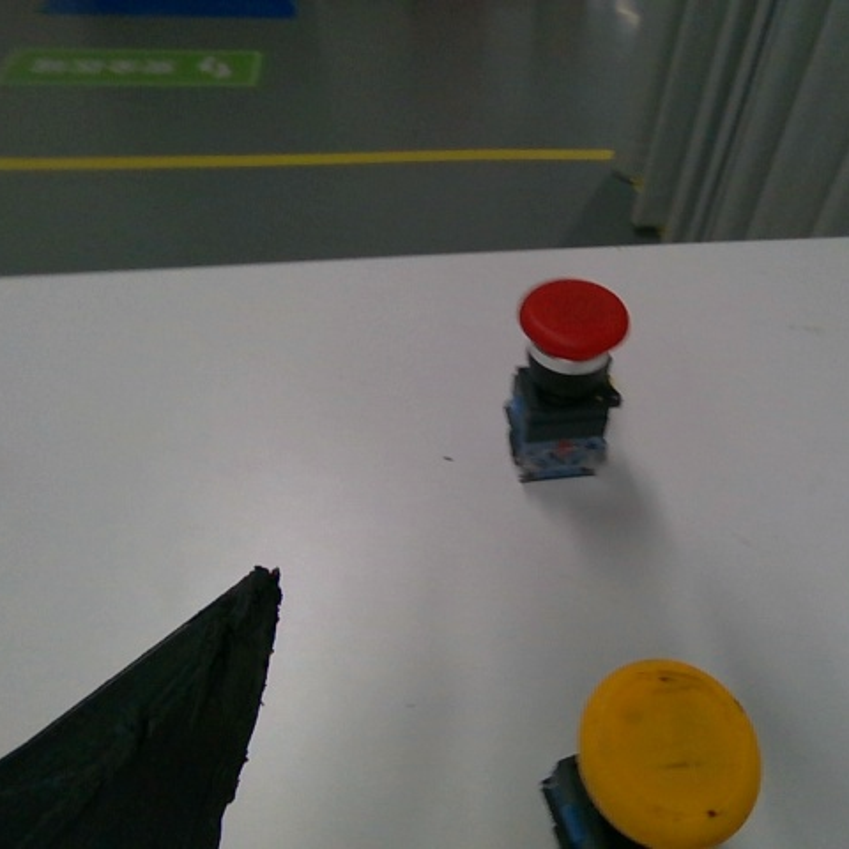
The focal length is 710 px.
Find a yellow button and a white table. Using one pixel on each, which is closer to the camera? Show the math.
Yellow button: pixel (667, 749), depth ≈ 14.3 cm
White table: pixel (200, 441), depth ≈ 28.6 cm
Depths: 14.3 < 28.6
Closer to the camera: yellow button
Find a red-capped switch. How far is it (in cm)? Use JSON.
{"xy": [570, 381], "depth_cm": 24.4}
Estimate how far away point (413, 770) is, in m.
0.208
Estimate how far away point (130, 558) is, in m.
0.249
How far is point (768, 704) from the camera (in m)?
0.228
